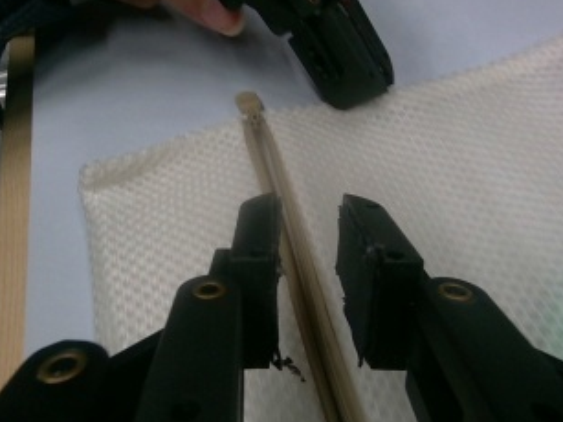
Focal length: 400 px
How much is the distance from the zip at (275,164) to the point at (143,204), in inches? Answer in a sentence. Measured point to point, the zip at (275,164) and the point at (143,204) are 2.2 inches apart.
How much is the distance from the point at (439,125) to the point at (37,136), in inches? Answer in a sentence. Measured point to point, the point at (439,125) and the point at (37,136) are 7.3 inches apart.
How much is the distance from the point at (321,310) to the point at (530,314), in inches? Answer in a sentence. Measured point to point, the point at (321,310) and the point at (530,314) are 2.8 inches apart.
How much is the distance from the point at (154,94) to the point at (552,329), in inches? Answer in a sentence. Measured point to point, the point at (154,94) and the point at (552,329) are 7.5 inches apart.
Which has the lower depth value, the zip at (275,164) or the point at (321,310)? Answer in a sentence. In the comparison between the zip at (275,164) and the point at (321,310), the closer to the camera is the point at (321,310).
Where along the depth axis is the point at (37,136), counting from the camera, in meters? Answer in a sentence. The point at (37,136) has a depth from the camera of 0.185 meters.
